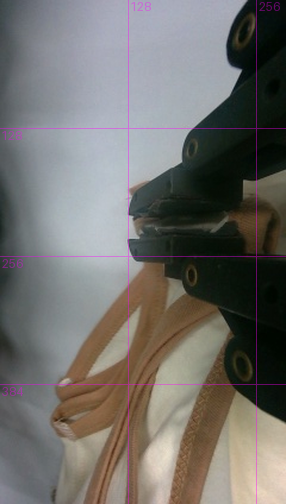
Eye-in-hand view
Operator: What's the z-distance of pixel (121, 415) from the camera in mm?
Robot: 119 millimetres.
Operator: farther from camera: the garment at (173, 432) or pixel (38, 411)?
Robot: Pixel (38, 411).
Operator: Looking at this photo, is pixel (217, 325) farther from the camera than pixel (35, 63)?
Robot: Nope.
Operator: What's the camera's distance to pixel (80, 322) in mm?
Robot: 146 millimetres.
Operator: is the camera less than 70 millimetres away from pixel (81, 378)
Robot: Nope.
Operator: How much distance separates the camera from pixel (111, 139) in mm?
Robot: 139 millimetres.
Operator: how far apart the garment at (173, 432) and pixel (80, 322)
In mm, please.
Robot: 72 millimetres.
